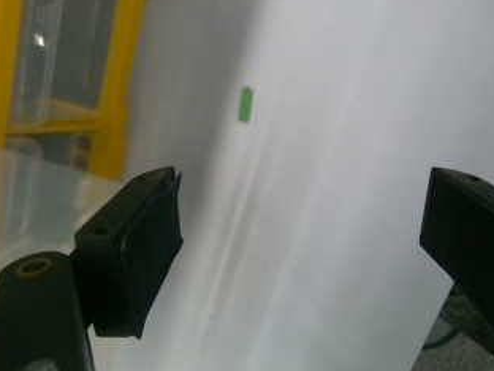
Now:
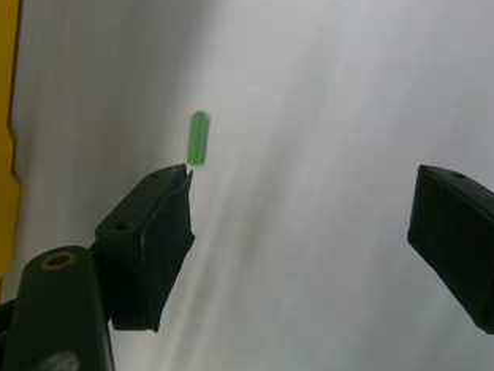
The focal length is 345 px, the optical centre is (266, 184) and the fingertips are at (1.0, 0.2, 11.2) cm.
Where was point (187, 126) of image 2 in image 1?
[239, 96]
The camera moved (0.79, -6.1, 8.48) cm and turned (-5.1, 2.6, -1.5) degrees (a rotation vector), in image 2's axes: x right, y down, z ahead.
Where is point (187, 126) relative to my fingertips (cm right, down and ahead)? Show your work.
Same point in image 1: (239, 96)
Lens distortion: small
Corrected for the turn = (239, 96) rotated by (5.1, -2.6, 1.5) degrees = (225, 61)
Shift in y = 61 - 126 = -65 px
Pixels from centre = 61 - 184 = -123 px
Depth = (focal length * move down - pixels from centre * move ahead) / shift = (345 * (-6.1) - (-123) * 8.48) / (-65) = (-2104.5 - (-1043.04)) / (-65) = -1061.46 / (-65) = 16.3 cm
Right of the camera = (x - centre x) * depth / focal length = (187 - 266) * 16.3 / 345 = -3.7 cm
Down from the camera = (y - centre y) * depth / focal length = (126 - 184) * 16.3 / 345 = -2.7 cm
From the fingertips = (right, down, depth) - fingertips = (-3.7, -2.7, 16.3) - (1.0, 0.2, 11.2) = (-4.7, -2.9, 5.1) cm
Is that point where the fingertips would close? no
